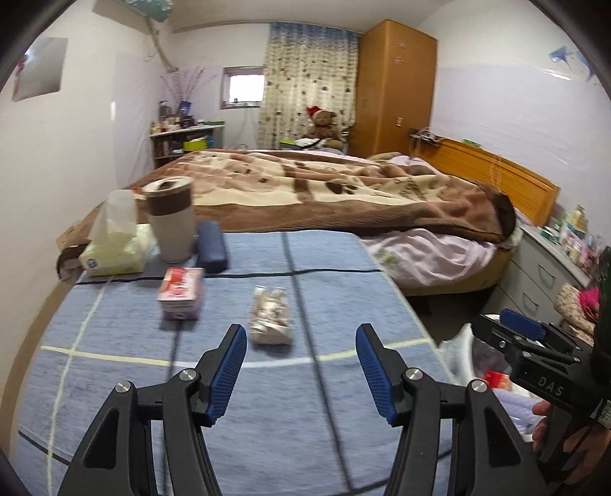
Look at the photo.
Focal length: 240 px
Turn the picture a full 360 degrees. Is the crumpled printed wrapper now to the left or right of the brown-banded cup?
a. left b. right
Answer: b.
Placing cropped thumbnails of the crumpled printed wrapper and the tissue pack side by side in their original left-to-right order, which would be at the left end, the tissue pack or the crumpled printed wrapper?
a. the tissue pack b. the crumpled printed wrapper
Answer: a.
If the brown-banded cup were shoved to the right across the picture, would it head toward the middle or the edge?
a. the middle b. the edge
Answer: a.
